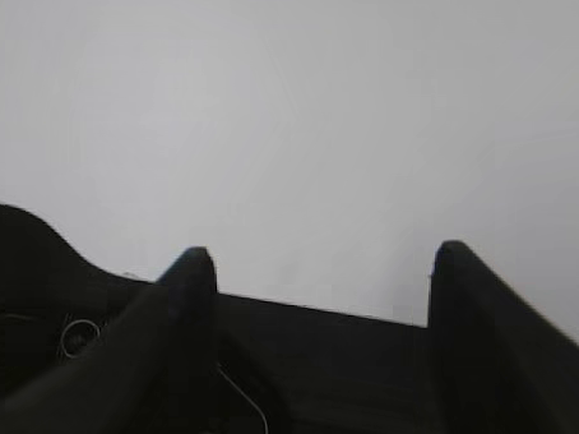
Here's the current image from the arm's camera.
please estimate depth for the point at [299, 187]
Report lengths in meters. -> The camera is 0.301 meters from the point at [299, 187].
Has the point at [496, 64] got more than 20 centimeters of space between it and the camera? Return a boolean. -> true
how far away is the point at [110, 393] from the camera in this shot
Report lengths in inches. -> Approximately 3.0 inches.
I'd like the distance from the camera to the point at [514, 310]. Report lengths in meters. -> 0.092 meters from the camera.
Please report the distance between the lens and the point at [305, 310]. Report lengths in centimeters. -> That's 29.6 centimeters.
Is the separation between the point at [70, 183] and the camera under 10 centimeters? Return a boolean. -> false
